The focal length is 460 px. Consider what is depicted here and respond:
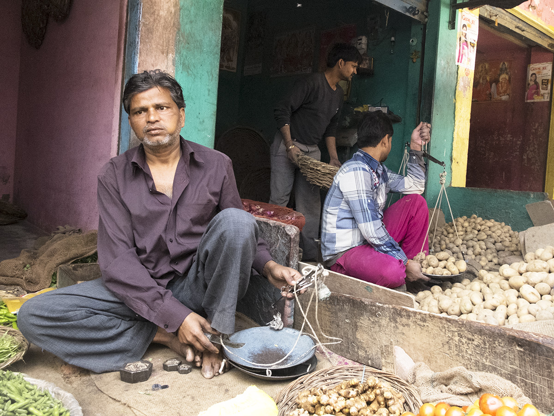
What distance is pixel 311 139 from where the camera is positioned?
443 centimetres

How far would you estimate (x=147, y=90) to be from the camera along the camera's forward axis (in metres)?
2.18

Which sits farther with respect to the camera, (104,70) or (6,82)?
(6,82)

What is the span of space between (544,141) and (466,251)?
3.95 metres

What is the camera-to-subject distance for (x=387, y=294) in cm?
246

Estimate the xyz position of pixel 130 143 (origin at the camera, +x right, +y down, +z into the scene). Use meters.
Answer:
(-0.88, -0.39, 2.76)

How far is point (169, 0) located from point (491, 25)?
13.8 ft

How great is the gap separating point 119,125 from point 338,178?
1451mm

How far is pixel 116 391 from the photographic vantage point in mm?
1856

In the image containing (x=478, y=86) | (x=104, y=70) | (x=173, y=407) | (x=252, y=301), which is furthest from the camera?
(x=478, y=86)

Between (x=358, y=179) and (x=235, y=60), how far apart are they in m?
4.04

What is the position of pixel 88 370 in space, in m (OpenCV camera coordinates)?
(-0.85, 0.73, 2.06)

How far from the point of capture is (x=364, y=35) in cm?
517

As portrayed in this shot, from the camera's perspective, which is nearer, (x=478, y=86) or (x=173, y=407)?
(x=173, y=407)

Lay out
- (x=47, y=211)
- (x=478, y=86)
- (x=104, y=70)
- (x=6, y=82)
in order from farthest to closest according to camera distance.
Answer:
(x=478, y=86), (x=6, y=82), (x=47, y=211), (x=104, y=70)

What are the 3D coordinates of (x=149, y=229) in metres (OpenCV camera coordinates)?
(-0.59, 0.10, 2.12)

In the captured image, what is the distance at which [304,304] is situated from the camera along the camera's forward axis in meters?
2.46

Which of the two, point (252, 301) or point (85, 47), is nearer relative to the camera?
point (252, 301)

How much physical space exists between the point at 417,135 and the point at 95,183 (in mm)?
2534

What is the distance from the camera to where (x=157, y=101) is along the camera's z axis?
2.18 metres

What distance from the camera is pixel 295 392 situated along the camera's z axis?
1671 mm

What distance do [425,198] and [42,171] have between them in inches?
154

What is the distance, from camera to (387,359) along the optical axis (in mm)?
2125
